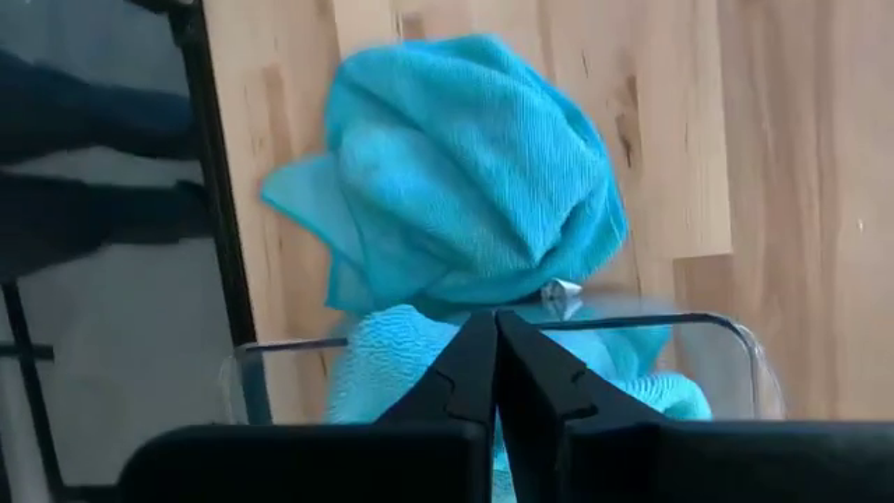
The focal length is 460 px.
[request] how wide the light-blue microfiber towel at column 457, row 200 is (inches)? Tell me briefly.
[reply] roughly 8.0 inches
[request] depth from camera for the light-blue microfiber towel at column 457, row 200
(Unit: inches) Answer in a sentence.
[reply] That's 9.5 inches.
